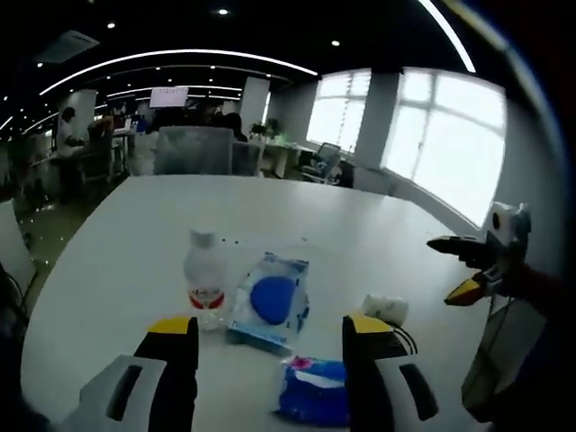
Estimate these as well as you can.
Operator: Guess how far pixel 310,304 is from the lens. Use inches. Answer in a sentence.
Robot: The distance between the lens and pixel 310,304 is 13.2 in.
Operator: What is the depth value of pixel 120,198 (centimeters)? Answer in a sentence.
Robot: From the viewpoint of this photo, pixel 120,198 is 56.9 cm away.
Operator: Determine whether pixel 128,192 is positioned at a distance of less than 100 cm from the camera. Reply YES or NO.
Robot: YES.
